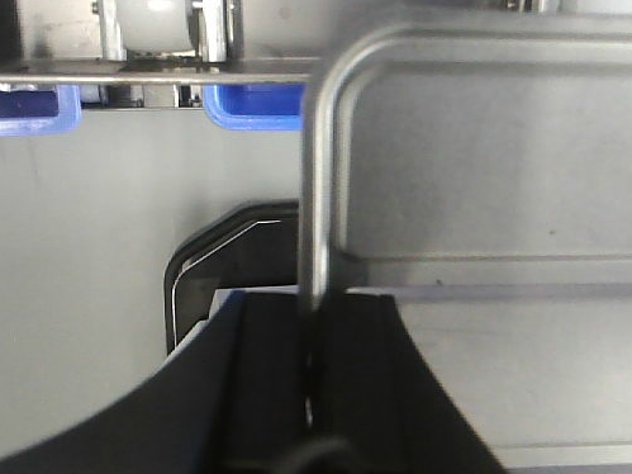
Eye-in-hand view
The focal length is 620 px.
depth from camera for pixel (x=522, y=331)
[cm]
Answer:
around 14.7 cm
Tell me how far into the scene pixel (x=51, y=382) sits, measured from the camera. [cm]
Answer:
around 102.8 cm
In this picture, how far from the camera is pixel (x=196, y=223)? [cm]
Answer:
around 96.2 cm
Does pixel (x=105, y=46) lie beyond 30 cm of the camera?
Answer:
no
